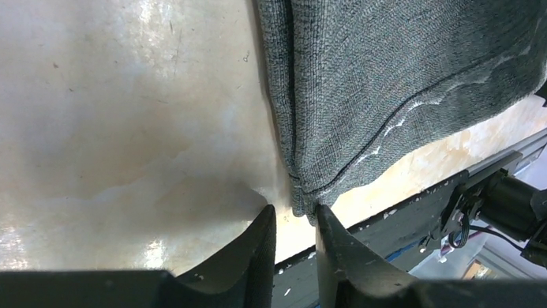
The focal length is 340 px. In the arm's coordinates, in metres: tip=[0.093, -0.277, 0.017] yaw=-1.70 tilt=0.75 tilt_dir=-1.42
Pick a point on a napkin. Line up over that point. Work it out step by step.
Napkin: pixel (396, 59)
Where the gripper would land: (282, 203)
Error right in the picture ~ 0.060 m
Error up in the picture ~ 0.053 m
Picture right, in the arm's axes = (cos(yaw), sin(yaw)) = (cos(-1.70), sin(-1.70)) = (-0.129, -0.992)
Picture up, in the arm's axes = (-sin(yaw), cos(yaw)) = (0.992, -0.129)
Move = error right * picture right + error up * picture up = 0.060 * (-0.129, -0.992) + 0.053 * (0.992, -0.129) = (0.045, -0.066) m
New position = tip + move = (0.093, -0.277) + (0.045, -0.066) = (0.138, -0.343) m
Distance to move = sqrt(0.045**2 + (-0.066)**2) = 0.080 m
Lined up to begin with (within 0.02 m)? 0.080 >= 0.02, so no
